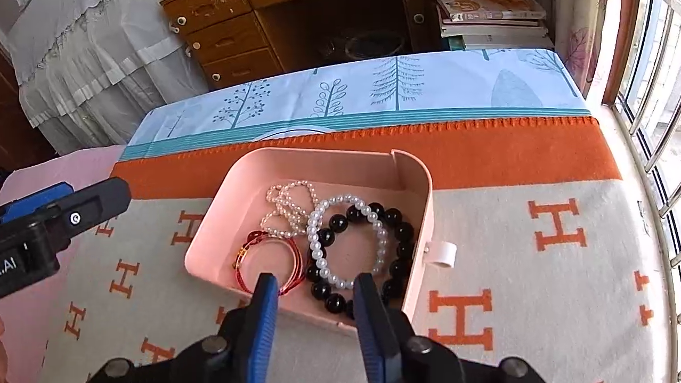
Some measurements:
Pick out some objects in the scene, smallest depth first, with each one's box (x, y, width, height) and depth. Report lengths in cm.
1. black bead bracelet: [306, 202, 109, 118], 21.4 cm
2. pink plastic tray: [185, 148, 270, 184], 25.5 cm
3. white pearl bracelet: [306, 194, 82, 95], 25.6 cm
4. red string bracelet: [232, 230, 73, 65], 27.8 cm
5. white pearl bracelet: [260, 180, 57, 59], 28.2 cm

